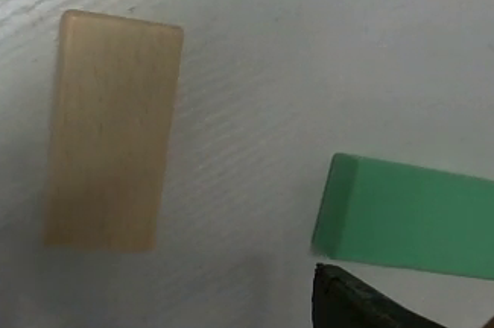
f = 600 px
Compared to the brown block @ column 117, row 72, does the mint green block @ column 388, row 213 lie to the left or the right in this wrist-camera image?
right
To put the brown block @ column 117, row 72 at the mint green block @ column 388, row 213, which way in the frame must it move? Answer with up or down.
down
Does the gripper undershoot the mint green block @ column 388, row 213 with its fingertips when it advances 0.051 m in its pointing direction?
nope
